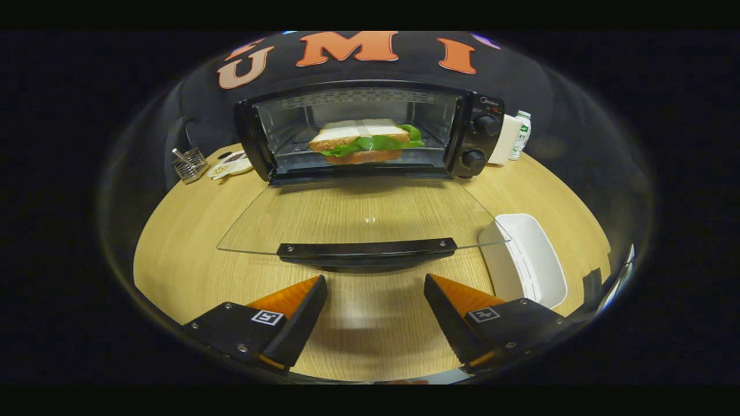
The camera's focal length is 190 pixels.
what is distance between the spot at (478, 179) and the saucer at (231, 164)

60.0 cm.

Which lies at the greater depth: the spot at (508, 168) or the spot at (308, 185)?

The spot at (508, 168).

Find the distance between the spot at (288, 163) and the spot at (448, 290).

31.5 cm.

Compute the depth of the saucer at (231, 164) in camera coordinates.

38.7 cm.

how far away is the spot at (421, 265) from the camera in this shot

19.8 cm.

